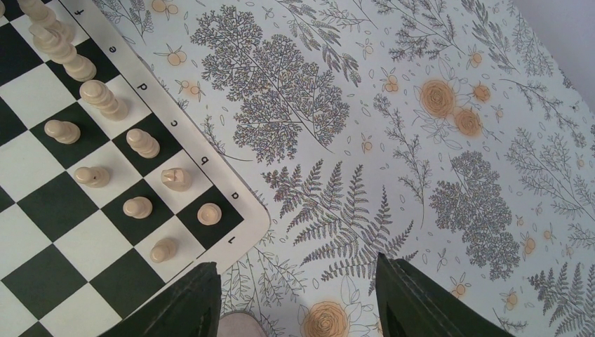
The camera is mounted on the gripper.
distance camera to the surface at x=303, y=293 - 0.249 metres
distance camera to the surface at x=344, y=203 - 0.266 metres
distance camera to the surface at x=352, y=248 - 0.263 metres
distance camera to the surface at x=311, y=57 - 0.274 metres
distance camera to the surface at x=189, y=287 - 0.074 metres
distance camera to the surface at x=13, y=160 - 0.211 metres
